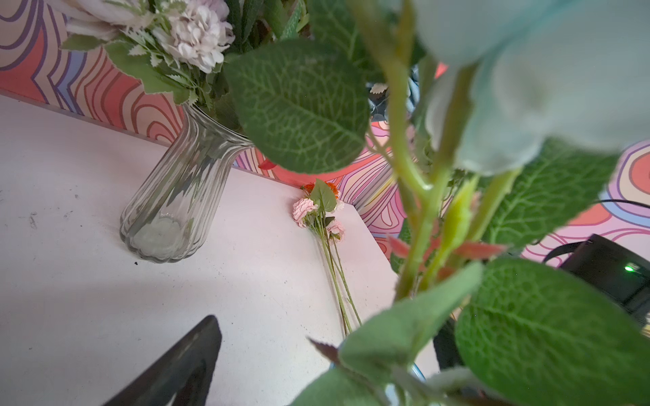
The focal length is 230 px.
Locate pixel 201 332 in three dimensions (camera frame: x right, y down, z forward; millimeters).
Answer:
(-45, 45, 83)

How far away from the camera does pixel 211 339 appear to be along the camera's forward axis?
0.089m

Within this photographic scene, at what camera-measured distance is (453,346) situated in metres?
0.081

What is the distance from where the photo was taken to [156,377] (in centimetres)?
6.4

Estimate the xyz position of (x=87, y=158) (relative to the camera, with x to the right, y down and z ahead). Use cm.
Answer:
(-35.6, -5.8, 33.8)

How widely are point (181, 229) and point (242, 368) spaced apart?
18.1 centimetres

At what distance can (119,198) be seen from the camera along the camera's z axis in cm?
33.0

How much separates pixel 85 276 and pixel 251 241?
0.227 metres

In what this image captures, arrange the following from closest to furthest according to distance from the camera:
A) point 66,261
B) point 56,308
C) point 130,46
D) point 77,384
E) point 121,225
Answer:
point 130,46 < point 77,384 < point 56,308 < point 66,261 < point 121,225

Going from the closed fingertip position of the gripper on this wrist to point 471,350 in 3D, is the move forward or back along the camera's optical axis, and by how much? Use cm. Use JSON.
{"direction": "back", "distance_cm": 2.4}

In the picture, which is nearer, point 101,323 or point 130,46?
point 130,46

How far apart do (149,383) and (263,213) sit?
47.3 cm

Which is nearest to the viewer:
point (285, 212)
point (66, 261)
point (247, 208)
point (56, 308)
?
point (56, 308)

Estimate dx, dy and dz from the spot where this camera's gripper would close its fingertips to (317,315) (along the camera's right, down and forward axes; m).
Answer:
(-0.016, 0.151, 0.328)

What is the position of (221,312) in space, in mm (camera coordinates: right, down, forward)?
(-146, 147, 316)

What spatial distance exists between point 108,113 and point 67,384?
41.5 centimetres

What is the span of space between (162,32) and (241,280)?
1.051ft

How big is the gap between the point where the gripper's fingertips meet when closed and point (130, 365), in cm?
25.5

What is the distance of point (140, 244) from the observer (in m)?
0.285

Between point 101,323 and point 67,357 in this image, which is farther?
point 101,323

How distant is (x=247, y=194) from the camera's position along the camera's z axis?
0.534 metres

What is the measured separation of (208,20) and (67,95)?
42.7 centimetres

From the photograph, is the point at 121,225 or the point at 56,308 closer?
the point at 56,308

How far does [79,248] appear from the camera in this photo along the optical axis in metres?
0.260

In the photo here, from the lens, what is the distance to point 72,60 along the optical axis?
35.6 cm

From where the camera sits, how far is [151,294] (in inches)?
10.87

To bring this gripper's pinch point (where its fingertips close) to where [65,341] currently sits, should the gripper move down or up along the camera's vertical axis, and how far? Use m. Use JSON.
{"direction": "down", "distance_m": 0.071}
